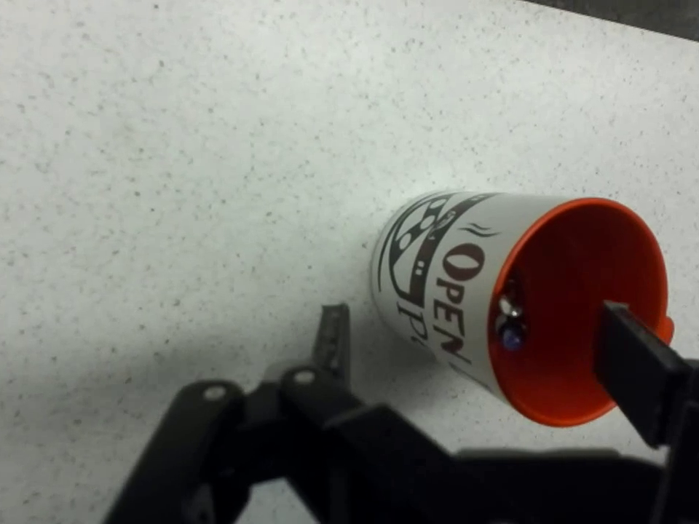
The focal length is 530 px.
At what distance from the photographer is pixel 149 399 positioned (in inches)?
8.93

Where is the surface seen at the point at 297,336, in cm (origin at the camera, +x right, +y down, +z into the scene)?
(-2.4, 3.4, 24.6)

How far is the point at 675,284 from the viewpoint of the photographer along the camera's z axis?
333 millimetres

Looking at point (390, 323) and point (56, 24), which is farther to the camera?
point (390, 323)

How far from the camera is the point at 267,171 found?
0.754ft

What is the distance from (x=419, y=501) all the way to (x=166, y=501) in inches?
1.57

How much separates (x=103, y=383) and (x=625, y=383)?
0.19m

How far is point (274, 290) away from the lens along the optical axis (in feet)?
0.78

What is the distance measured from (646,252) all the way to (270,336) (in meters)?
0.16

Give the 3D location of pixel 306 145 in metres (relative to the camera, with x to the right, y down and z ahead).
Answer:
(-0.018, -0.051, 0.234)

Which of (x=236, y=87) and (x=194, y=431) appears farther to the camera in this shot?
(x=236, y=87)

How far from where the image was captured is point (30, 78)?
19.6cm

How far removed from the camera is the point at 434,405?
0.28 metres

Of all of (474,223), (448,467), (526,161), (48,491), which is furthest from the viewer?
(526,161)

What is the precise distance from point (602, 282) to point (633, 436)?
0.583 feet

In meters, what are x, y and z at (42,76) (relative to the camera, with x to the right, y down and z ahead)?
(-0.110, -0.067, 0.197)

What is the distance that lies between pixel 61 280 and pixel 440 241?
146 mm

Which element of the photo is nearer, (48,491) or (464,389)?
(48,491)

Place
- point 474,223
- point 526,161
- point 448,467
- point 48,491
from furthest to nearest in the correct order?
point 526,161, point 48,491, point 474,223, point 448,467

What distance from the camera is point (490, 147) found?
0.27 m

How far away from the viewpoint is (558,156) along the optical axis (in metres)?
0.28

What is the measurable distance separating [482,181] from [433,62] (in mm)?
63

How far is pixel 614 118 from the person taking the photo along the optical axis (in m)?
0.29
